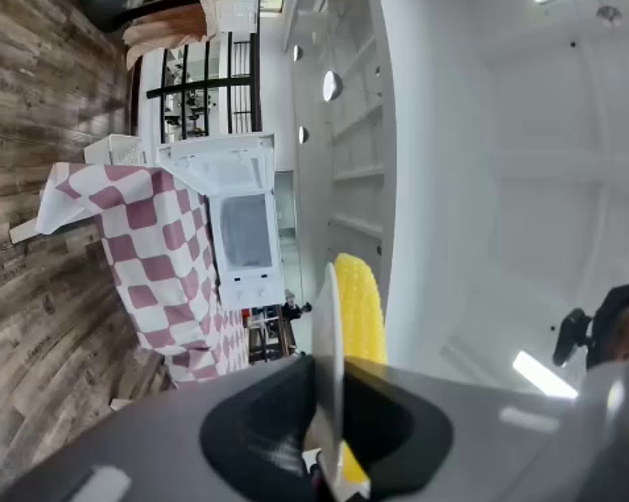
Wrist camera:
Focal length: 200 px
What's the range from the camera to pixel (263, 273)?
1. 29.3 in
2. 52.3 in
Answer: 1. 29.3 in
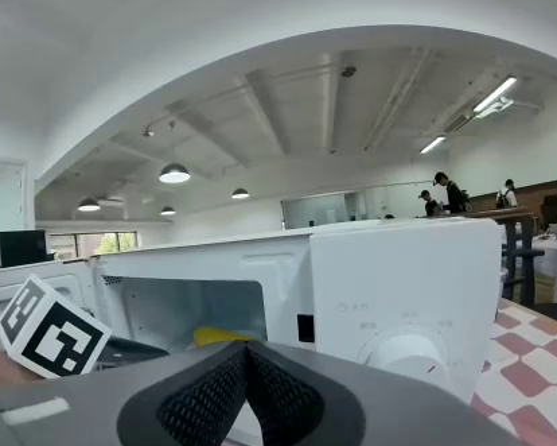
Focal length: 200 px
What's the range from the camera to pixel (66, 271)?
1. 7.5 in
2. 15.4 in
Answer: 1. 7.5 in
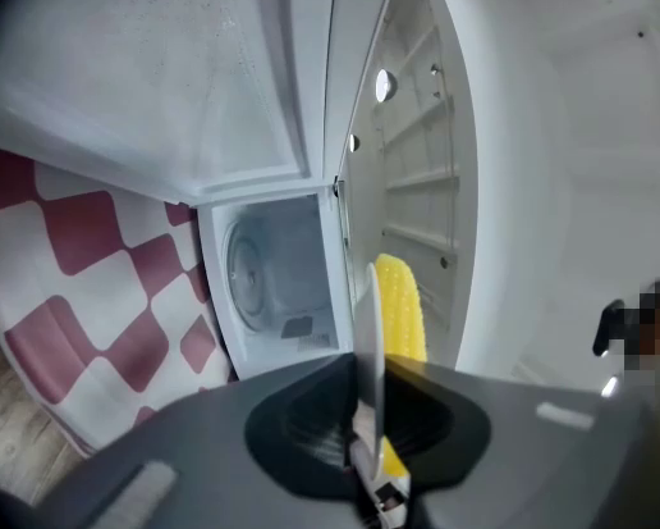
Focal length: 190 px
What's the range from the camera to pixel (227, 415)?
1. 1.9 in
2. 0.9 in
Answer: 1. 1.9 in
